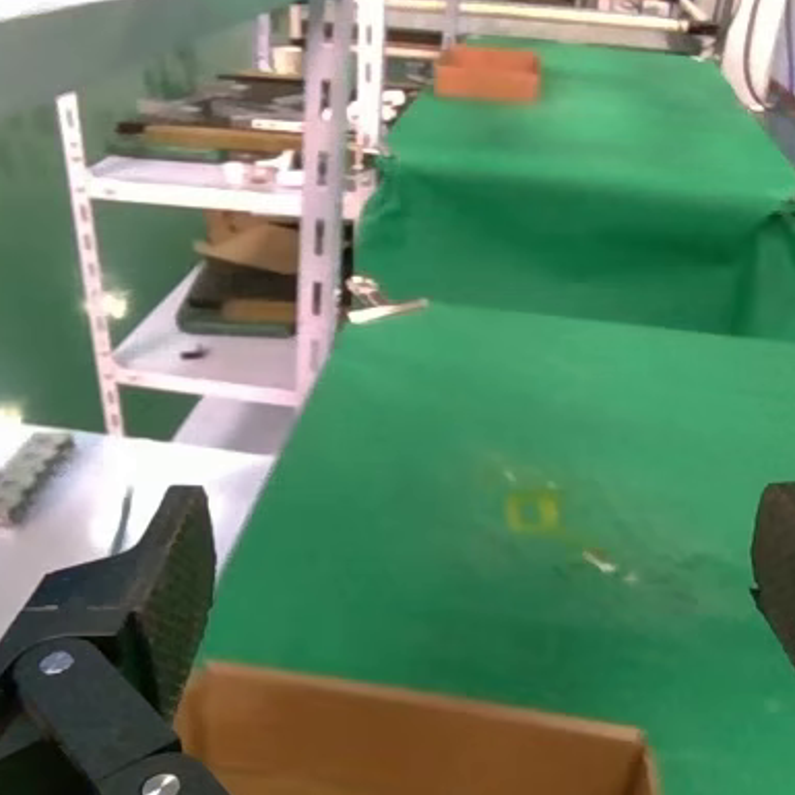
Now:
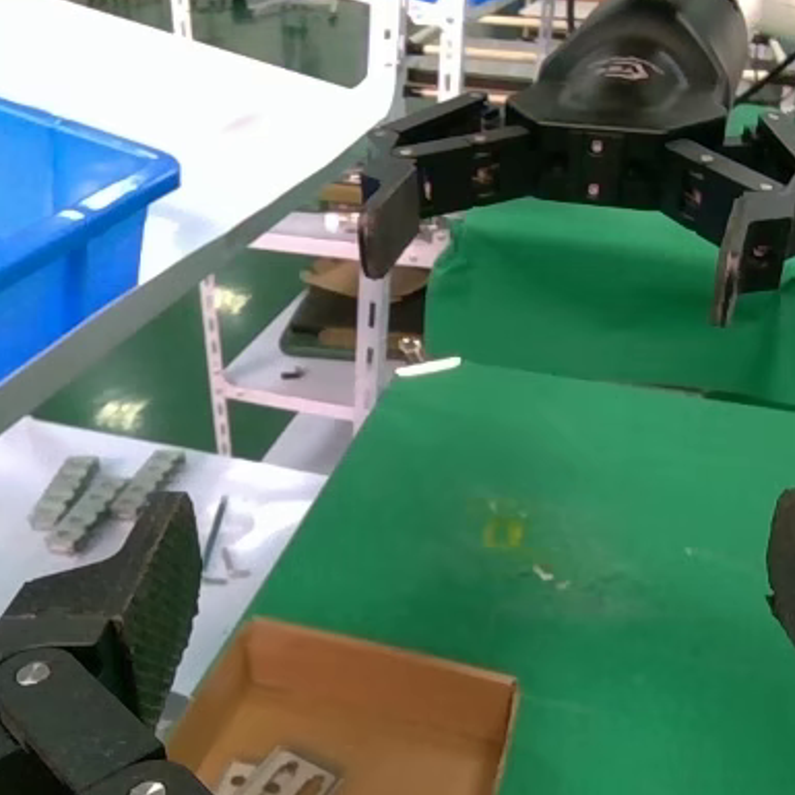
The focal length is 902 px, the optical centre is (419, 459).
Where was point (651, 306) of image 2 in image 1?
[614, 252]
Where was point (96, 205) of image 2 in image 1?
out of view
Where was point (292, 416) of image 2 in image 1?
[196, 401]
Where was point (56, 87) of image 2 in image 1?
out of view
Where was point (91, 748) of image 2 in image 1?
on the gripper
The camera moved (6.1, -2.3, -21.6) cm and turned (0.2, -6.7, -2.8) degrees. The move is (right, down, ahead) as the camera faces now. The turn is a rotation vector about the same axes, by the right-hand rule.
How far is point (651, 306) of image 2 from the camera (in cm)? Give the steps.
Match in image 1: (614, 252)
Lens distortion: small
Without the rotation = (614, 252) rotated by (-0.2, 6.7, 2.8) degrees = (738, 261)
Parallax in x = 738 − 651 = 87 px
Pixels from centre = 738 − 419 = 319 px
Depth = (focal length × move right − pixels from centre × move ahead) ÷ parallax = (902 × 6.1 − 319 × (-21.6)) ÷ 87 = (5502.2 − (-6890.4)) ÷ 87 = 12392.6 ÷ 87 = 142.4 cm
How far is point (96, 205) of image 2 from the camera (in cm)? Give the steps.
Match in image 1: out of view, so can't triangulate
Depth ≈ 38.7 cm
